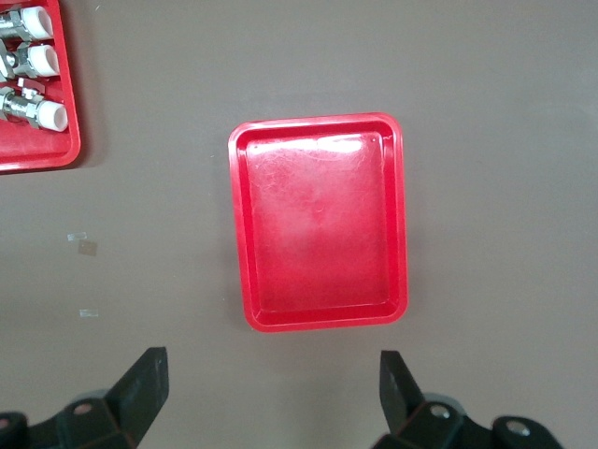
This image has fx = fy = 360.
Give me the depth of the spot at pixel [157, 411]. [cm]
roughly 13.8 centimeters
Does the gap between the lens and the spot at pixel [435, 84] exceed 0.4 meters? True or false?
true
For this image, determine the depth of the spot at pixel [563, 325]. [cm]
roughly 61.9 centimeters
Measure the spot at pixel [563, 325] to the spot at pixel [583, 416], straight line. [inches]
roughly 6.9 inches
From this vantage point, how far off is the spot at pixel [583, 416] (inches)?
roughly 25.3 inches
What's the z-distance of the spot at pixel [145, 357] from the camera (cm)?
roughly 13.7 centimeters
